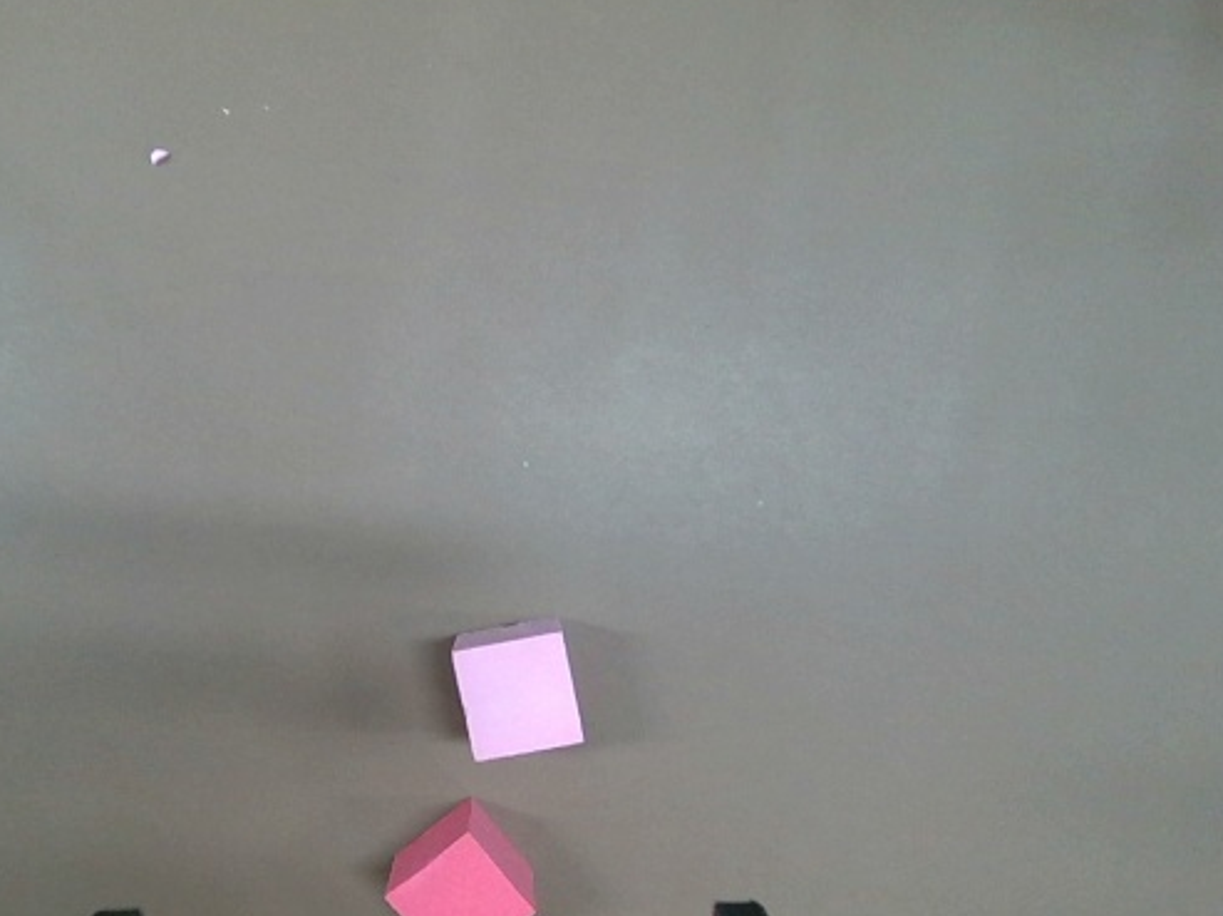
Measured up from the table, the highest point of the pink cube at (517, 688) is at 6 cm.
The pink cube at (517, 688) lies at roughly 51 cm from the camera.
